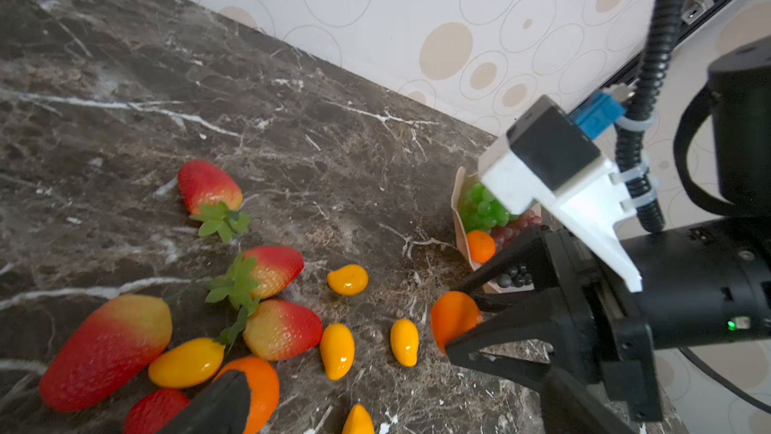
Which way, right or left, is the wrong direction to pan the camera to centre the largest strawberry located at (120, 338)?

right

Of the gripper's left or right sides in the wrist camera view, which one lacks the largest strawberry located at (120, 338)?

right

